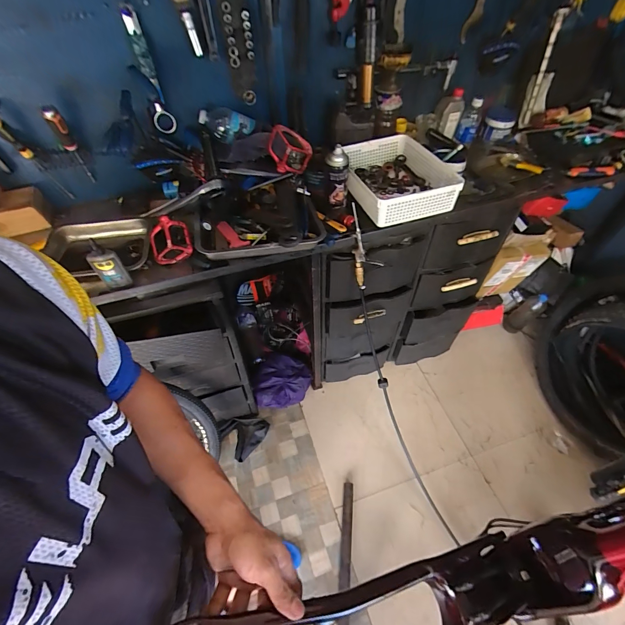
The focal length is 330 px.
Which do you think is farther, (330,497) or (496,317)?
(496,317)

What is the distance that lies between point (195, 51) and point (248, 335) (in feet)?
3.403

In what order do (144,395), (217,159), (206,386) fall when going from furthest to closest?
1. (206,386)
2. (217,159)
3. (144,395)

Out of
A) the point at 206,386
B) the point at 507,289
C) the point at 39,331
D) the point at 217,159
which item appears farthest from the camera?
the point at 507,289

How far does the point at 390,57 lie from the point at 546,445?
59.58 inches

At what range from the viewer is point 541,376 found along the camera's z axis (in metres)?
1.516

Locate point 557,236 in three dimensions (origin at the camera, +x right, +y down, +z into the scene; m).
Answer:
(1.074, -0.331, 1.442)

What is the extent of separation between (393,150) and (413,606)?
1.484m

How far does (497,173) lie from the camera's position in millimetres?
1065

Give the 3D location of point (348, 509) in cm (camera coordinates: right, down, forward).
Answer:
(13.4, 73.0, 121.7)

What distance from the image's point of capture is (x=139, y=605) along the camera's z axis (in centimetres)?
30.1

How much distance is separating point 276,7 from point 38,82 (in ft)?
1.860

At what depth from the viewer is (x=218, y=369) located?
1.136 metres

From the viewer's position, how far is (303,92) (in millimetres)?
937

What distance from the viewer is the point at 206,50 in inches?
30.68

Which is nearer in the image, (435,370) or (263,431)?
(263,431)

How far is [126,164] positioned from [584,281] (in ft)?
5.892

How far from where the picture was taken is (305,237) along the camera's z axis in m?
0.738

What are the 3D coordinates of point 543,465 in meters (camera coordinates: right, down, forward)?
(0.931, 0.616, 1.327)

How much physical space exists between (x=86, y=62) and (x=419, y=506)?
66.70 inches

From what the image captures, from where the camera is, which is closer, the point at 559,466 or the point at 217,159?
the point at 217,159

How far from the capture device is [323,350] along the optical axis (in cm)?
131.2

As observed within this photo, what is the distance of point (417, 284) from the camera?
1167 millimetres
